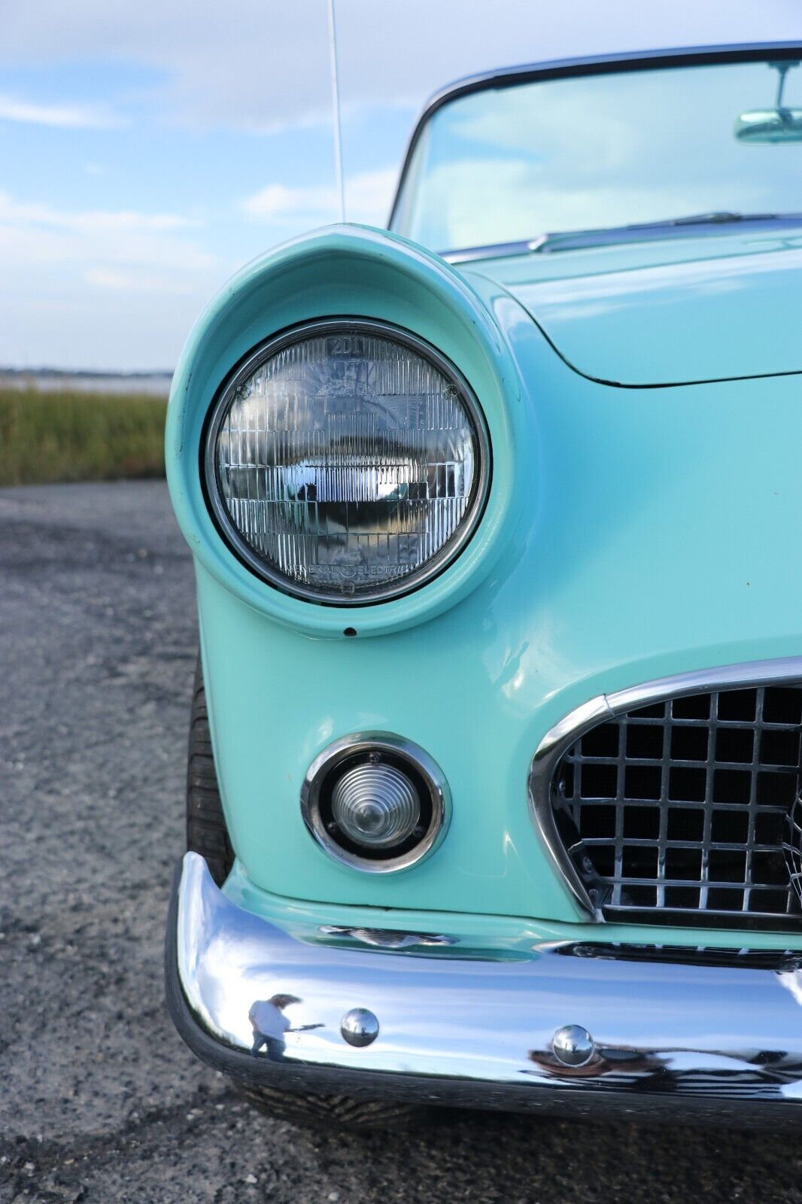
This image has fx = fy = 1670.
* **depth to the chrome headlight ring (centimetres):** 107
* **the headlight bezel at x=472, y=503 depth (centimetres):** 107
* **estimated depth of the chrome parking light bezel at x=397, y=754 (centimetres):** 109
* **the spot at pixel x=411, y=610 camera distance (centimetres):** 106
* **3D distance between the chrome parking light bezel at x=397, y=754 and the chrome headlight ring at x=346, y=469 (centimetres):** 19
